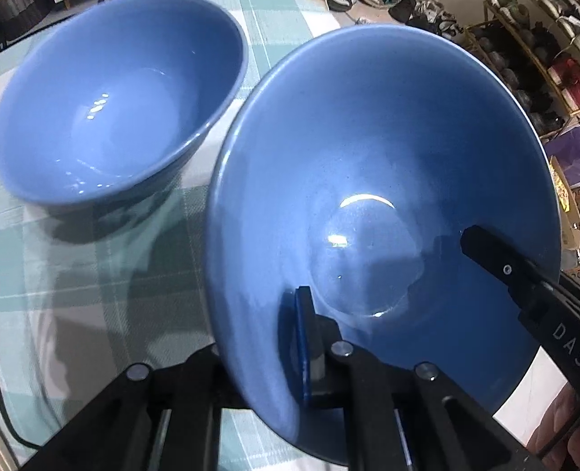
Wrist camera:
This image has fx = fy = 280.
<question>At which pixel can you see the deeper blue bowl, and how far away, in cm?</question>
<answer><118, 105>, 18.3 centimetres</answer>
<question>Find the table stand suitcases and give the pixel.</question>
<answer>No table stand suitcases in view, so I can't say.</answer>
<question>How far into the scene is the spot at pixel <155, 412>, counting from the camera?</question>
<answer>6.1 centimetres</answer>
